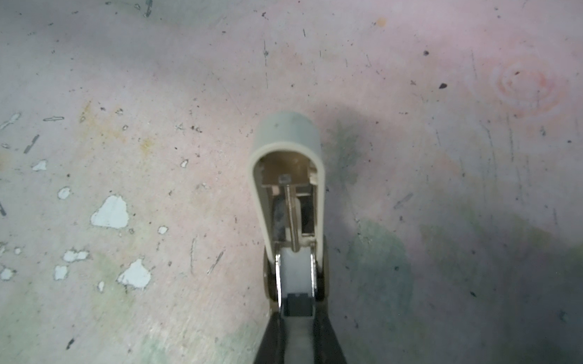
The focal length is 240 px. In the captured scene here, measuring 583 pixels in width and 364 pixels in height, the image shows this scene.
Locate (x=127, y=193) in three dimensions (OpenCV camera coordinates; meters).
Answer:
(-0.092, 0.006, 0.135)

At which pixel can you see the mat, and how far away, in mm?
(98, 77), 152 mm

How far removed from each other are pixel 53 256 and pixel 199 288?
3.29 inches

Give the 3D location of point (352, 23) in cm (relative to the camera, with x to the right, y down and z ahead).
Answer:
(3.8, -9.2, 15.0)

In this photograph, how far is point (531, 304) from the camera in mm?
112

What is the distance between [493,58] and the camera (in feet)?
0.459

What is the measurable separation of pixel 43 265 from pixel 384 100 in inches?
8.13

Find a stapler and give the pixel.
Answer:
(286,172)

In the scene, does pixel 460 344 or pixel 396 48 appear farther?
pixel 396 48

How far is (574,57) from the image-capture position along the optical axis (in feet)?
0.451

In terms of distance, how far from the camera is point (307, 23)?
0.152 meters

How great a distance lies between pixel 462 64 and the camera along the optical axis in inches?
5.51

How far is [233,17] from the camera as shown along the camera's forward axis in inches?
6.12

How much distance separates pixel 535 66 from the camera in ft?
0.451

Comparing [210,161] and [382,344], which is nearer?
[382,344]

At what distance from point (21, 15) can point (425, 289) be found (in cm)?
29.5

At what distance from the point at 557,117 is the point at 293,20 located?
0.160m

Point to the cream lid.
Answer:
(286, 139)

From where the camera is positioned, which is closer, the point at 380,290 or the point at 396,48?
the point at 380,290

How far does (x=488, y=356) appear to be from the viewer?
108mm
